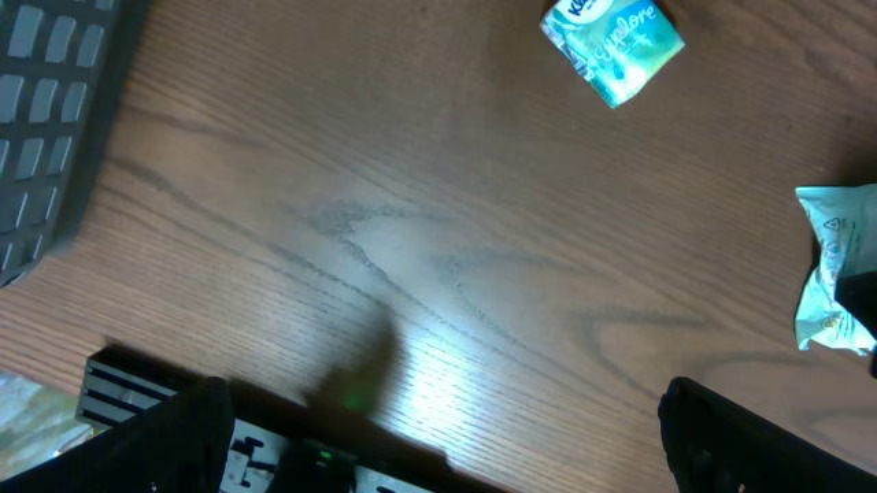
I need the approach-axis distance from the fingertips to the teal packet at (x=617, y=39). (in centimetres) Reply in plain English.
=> 22.6 cm from the fingertips.
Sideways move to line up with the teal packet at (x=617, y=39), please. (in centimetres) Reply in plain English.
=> Just about 10.8 cm right.
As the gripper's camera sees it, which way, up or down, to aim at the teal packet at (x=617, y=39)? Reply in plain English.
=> Up.
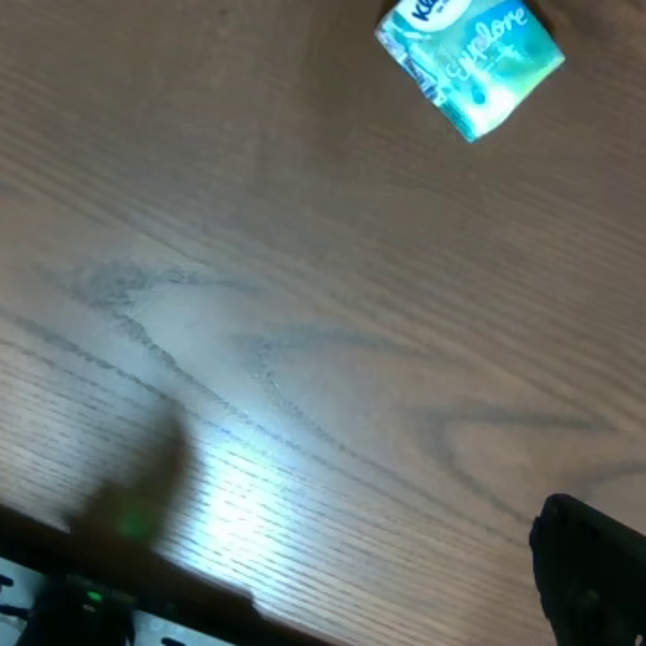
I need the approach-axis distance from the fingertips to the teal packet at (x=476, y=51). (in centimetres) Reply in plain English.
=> 22.6 cm from the fingertips.
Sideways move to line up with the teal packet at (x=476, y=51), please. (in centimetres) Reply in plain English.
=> Just about 10.7 cm right.
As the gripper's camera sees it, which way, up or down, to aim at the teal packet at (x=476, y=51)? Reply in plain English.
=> Up.
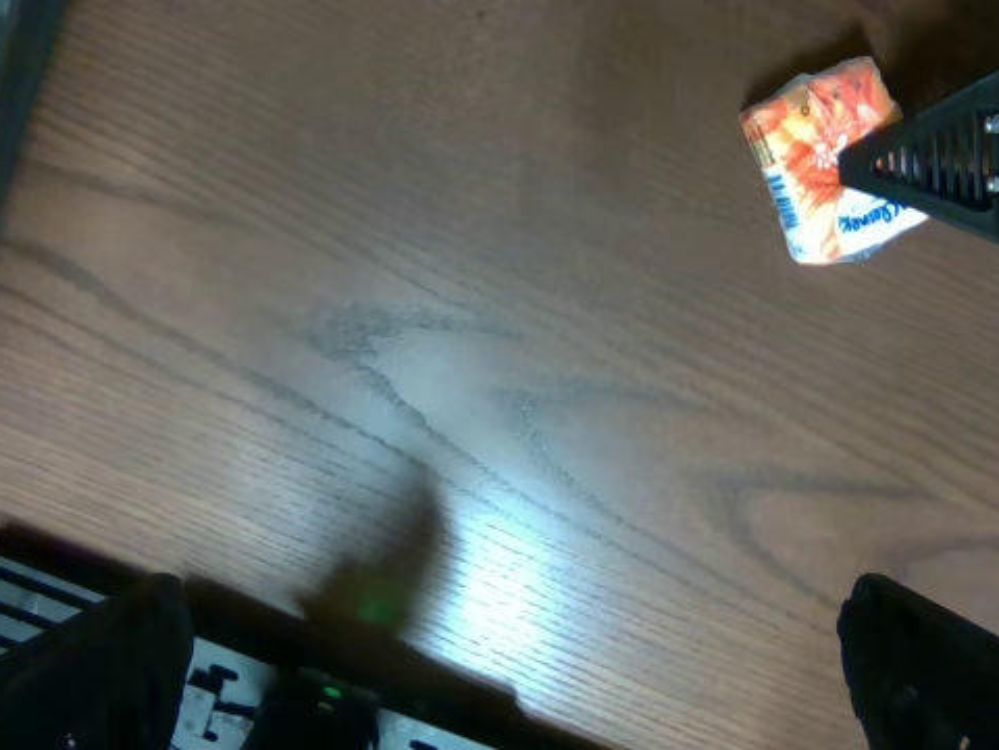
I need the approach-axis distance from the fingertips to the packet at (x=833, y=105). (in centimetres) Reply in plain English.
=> 22.7 cm from the fingertips.
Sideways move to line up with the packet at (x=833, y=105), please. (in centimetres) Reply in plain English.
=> Just about 13.4 cm right.
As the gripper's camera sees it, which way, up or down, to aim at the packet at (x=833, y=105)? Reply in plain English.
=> Up.
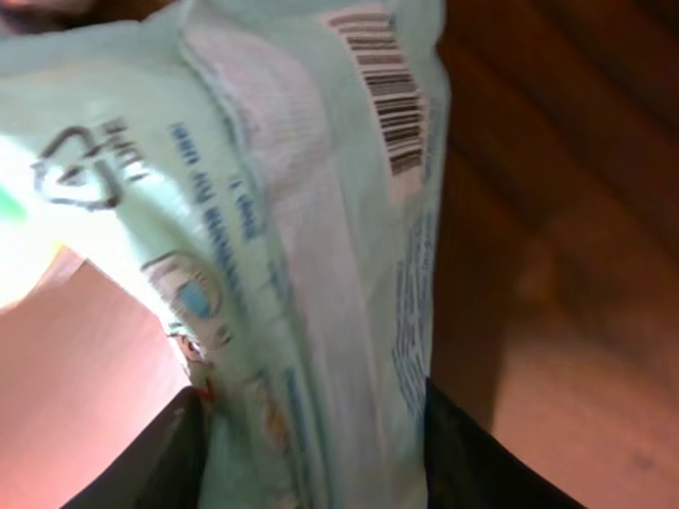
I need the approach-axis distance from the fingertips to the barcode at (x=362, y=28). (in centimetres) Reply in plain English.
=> 1.5 cm from the fingertips.
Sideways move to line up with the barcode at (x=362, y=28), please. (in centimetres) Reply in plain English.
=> Just about 1.2 cm right.
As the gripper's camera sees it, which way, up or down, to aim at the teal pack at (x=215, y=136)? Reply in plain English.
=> Up.
